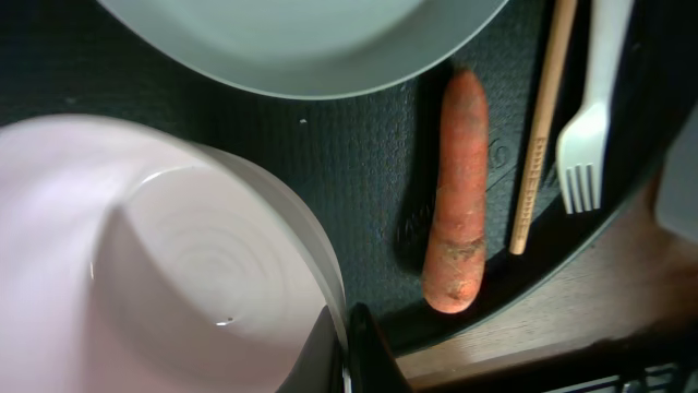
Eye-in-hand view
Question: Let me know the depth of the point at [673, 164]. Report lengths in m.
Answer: ~0.196 meters

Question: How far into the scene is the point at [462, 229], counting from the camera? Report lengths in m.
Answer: ~0.172 meters

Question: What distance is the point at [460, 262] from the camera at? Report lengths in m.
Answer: ~0.176 meters

